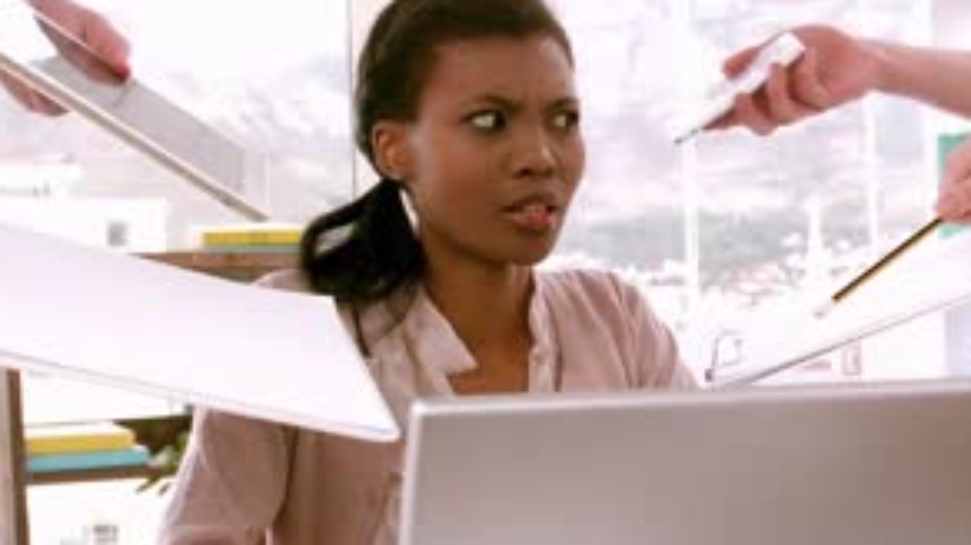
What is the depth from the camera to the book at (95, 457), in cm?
287.5
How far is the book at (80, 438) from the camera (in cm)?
289.6
